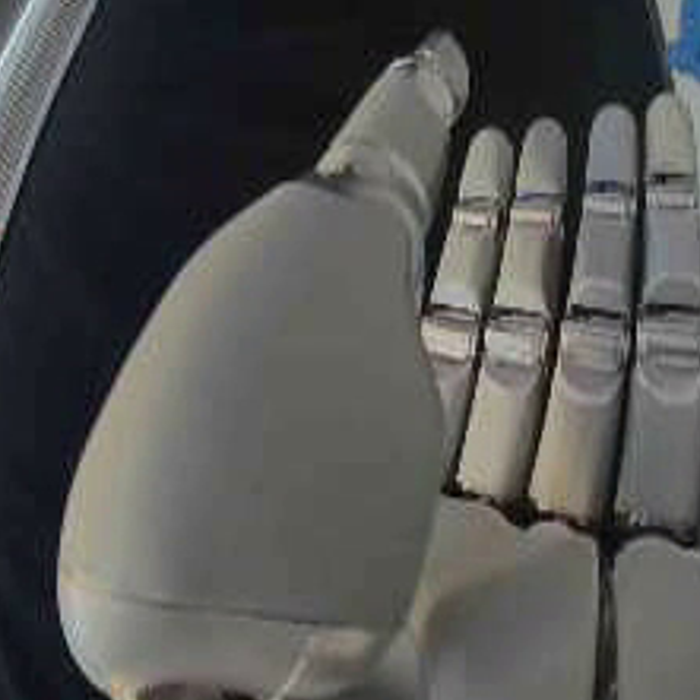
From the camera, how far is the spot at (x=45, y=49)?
Around 1.326 m
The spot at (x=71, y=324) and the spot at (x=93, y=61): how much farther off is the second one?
Around 0.200 m
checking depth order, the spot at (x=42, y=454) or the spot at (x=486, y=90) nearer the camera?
The spot at (x=486, y=90)
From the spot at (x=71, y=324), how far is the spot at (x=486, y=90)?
Around 1.170 m
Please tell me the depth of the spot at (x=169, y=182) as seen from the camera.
Around 0.967 m
